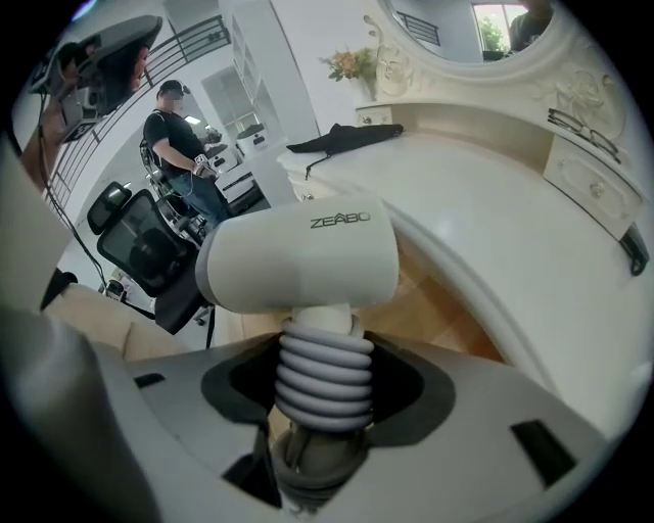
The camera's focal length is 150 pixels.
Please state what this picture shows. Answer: The picture is a fisheye view of a room with a white vanity table and mirror, a black office chair, a person standing in the background, and a pale cylindrical device in the foreground.
Please compute the straight-line distance between pixel (343, 221) and the ribbed grey handle at (323, 380). Measure in mm. A rough figure will do. Number only. Answer: 78
What distance separates the ribbed grey handle at (323, 380) from the camera? Measure in mm. A rough figure will do. Number only. Answer: 63
I'd like the distance from the camera to pixel (196, 302). Measure in mm. A rough figure will do. Number only. Answer: 682
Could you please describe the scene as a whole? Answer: The scene is a bright interior seen through a wide-angle lens, with a pale device on a coiled grey stem in the foreground. An ornate white vanity holding a dark cloth item, a pair of glasses and a vase of flowers stands on the right. On the left, a person in a dark shirt and cap stands beyond a black office chair, near a dark railing.
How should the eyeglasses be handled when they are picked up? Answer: They should be lifted gently by the frame, without touching the lenses.
